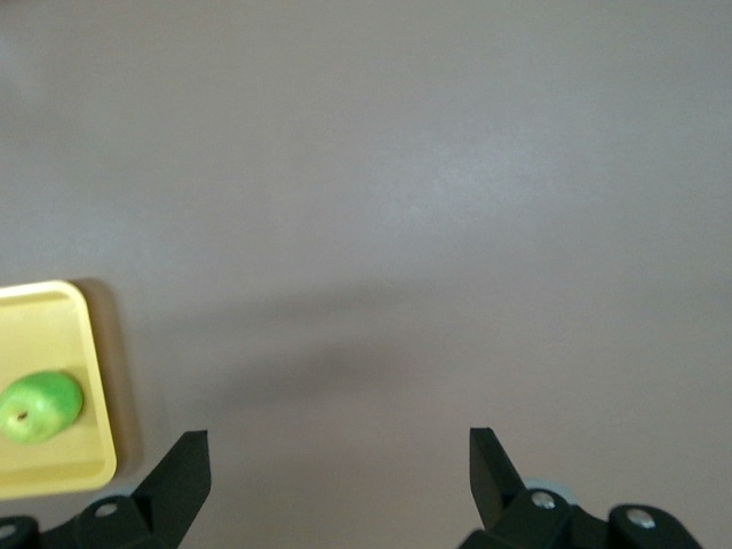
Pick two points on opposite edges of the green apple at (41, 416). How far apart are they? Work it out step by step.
True size: about 8.0 cm
Edges: (41, 372), (41, 442)
Size in pixels = 442 - 372 = 70 px
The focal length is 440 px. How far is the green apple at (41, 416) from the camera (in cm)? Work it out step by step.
Distance from the camera = focal length * true size / size in pixels = 440 * 8.0 / 70 = 50.3 cm
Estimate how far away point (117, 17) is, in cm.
51.7
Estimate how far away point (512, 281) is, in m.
0.519
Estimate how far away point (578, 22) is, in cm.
48.3
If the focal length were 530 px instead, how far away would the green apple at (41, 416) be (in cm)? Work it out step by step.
Distance from the camera = focal length * true size / size in pixels = 530 * 8.0 / 70 = 60.6 cm
